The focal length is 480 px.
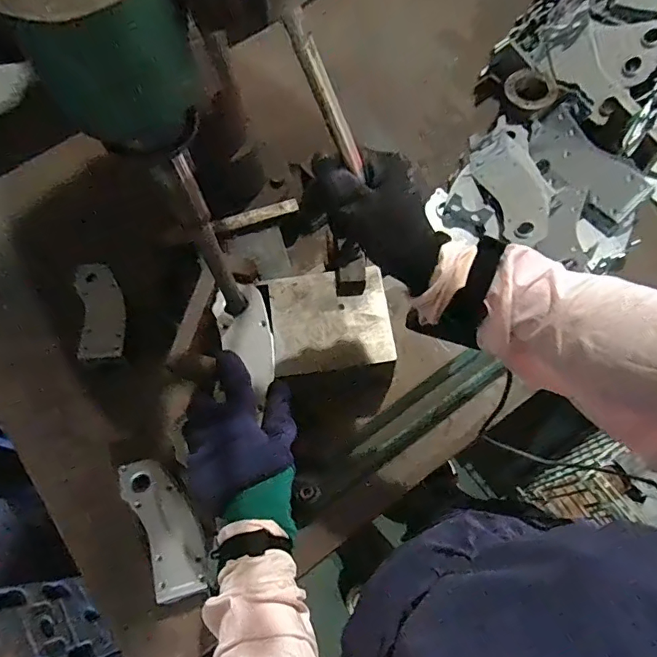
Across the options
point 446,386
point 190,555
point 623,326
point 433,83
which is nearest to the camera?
point 623,326

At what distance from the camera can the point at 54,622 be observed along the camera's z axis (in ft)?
2.249

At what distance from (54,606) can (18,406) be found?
32.2 centimetres

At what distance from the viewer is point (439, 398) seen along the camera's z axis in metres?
0.599

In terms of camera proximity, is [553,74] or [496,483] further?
[496,483]

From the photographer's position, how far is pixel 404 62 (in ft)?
2.829

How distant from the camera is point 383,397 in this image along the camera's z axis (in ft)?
1.948

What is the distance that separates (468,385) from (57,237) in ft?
2.090

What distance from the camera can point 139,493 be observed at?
0.579m

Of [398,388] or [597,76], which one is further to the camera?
[597,76]

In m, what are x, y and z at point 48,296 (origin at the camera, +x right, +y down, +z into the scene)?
(-0.411, -0.042, 0.727)

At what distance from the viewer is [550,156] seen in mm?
757

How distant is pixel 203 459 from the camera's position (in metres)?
0.433

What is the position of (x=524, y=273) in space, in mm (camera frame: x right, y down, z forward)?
(138, -36, 344)

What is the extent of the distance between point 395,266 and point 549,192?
16.61 inches

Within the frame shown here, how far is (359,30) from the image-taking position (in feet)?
2.727

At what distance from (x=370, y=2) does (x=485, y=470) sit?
42.64 inches

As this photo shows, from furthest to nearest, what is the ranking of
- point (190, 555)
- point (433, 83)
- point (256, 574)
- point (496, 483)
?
point (496, 483) > point (433, 83) > point (190, 555) > point (256, 574)

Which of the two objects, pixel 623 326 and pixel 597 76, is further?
pixel 597 76

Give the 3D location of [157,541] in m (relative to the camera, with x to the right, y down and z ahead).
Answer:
(-0.202, 0.254, 0.551)

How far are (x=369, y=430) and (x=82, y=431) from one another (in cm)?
39.4

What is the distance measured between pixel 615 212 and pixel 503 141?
190 millimetres

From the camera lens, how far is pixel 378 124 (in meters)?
0.807
